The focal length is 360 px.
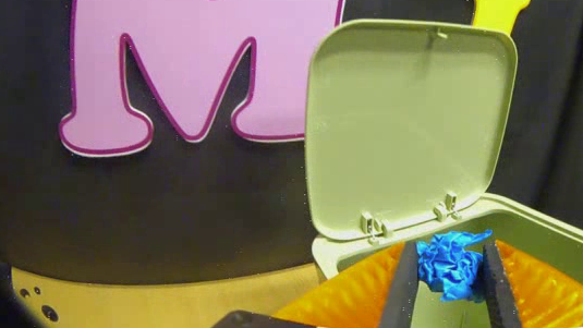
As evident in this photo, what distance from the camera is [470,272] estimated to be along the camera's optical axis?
0.409ft

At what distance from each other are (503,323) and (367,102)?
19.2 centimetres

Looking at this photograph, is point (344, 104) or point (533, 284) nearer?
point (533, 284)

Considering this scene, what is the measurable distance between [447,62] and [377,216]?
156 mm

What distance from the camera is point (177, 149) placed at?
40.8 centimetres

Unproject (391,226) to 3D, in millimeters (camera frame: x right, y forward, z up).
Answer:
(81, 289, -62)

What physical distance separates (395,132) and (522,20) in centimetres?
45.3

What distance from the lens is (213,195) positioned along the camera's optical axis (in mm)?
455

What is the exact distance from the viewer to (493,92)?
0.869 ft

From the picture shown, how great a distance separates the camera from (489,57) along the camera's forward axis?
0.247 metres

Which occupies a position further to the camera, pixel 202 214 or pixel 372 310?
pixel 202 214

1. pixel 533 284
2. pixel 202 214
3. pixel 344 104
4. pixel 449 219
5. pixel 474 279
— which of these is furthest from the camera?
pixel 202 214

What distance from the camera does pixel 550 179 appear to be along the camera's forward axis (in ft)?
2.347

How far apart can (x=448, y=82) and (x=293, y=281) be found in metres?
0.475

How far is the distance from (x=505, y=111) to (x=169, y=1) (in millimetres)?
366

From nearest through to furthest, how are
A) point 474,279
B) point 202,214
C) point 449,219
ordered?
1. point 474,279
2. point 449,219
3. point 202,214

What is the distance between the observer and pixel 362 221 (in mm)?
284

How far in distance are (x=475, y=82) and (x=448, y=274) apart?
8.17 inches

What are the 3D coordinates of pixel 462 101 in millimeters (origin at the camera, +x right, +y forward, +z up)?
(142, 260, 58)

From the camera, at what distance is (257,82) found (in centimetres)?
38.5

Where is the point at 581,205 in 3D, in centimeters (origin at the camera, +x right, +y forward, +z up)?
(69.2, 65.2, -16.4)

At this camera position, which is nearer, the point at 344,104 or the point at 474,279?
the point at 474,279

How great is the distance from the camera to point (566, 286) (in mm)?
82
